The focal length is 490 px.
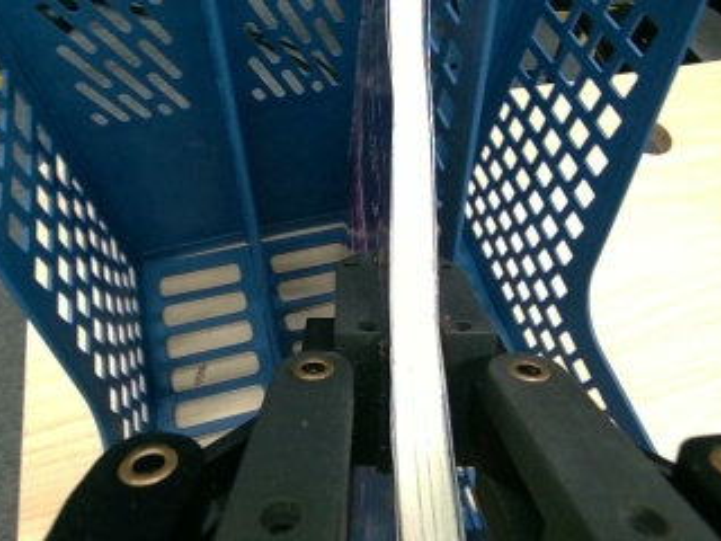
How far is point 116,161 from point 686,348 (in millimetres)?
411

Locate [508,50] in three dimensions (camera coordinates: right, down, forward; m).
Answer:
(0.084, -0.125, 0.277)

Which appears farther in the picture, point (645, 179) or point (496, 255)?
point (645, 179)

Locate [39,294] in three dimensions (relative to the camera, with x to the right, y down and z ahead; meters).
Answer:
(-0.120, 0.009, 0.180)

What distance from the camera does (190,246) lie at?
0.36m

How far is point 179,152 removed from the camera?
28.3 centimetres

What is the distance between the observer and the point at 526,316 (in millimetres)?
326

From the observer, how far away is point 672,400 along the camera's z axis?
13.63 inches

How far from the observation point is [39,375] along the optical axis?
319 mm

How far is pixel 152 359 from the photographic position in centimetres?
32.7

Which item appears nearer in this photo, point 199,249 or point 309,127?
point 309,127

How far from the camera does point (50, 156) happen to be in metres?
0.22

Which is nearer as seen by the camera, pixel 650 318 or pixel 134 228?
pixel 134 228

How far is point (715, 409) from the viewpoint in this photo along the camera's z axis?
34.5 centimetres

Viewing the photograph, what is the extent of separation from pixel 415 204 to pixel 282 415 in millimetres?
39

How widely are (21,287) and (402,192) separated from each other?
0.500 ft

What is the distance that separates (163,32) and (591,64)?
7.79 inches
